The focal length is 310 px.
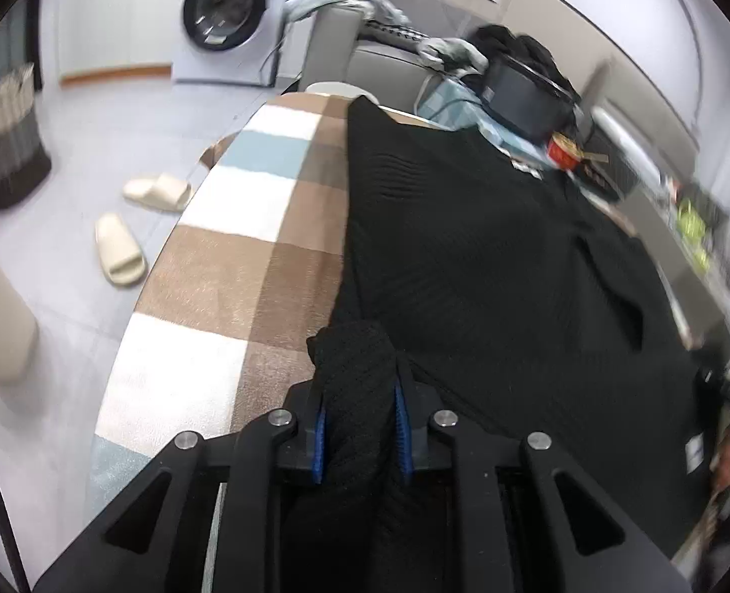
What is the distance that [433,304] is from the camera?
0.18 meters

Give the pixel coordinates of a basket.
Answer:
[5, 139]

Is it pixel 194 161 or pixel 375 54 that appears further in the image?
pixel 375 54

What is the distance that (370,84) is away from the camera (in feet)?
4.29

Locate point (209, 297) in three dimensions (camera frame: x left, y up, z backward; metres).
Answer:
(0.087, -0.001, -0.160)

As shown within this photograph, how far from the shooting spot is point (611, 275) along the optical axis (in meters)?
0.28

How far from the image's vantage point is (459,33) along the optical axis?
156.8 centimetres

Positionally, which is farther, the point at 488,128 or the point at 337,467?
the point at 488,128

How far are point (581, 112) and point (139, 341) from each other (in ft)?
7.25

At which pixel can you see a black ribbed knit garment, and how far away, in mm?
[482, 275], 205 mm

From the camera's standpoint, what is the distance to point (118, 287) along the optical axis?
623 mm

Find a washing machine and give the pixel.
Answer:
(231,19)

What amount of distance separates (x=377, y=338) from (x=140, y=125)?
5.325 ft

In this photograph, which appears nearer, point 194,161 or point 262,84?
point 194,161

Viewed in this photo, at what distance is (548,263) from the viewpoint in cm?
24.8

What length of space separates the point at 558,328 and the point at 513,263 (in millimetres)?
62

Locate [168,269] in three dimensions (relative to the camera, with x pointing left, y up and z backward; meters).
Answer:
(0.117, 0.015, -0.161)

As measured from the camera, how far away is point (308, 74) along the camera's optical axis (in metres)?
1.28

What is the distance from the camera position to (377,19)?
115.5cm

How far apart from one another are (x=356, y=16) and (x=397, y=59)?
1.015 feet
